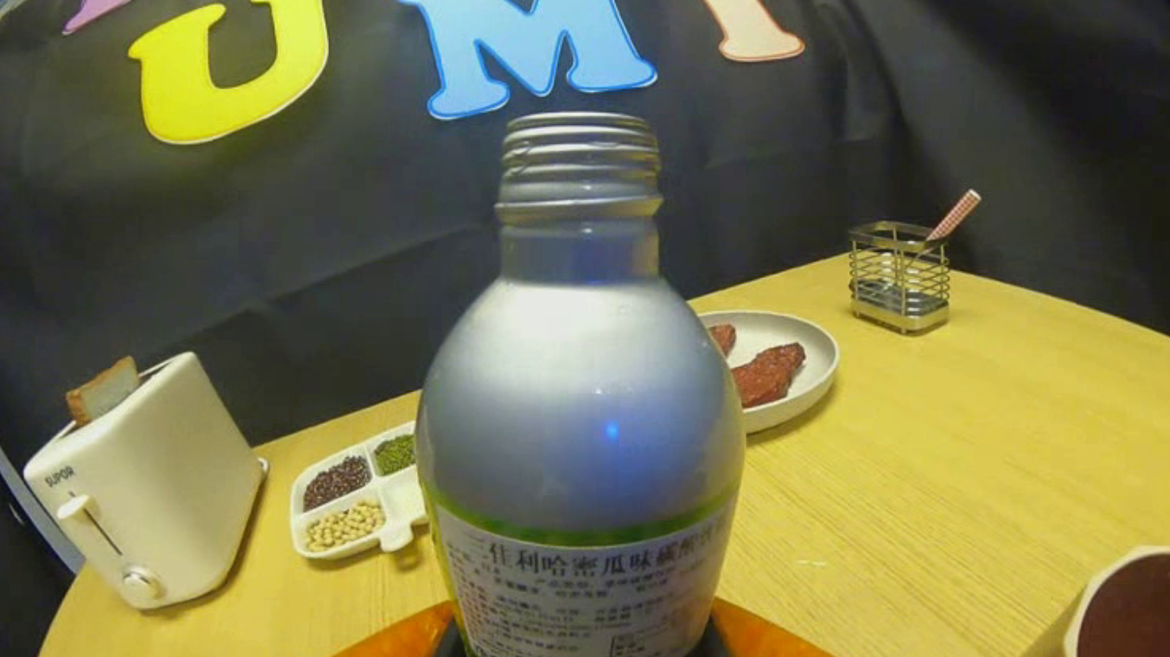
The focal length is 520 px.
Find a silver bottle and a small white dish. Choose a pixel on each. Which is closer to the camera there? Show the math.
Silver bottle: pixel (578, 430), depth ≈ 7.6 cm
Small white dish: pixel (762, 327), depth ≈ 45.1 cm
Depths: 7.6 < 45.1
Closer: silver bottle
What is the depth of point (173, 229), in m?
0.45
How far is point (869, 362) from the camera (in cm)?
39.1
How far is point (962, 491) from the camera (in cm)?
23.8
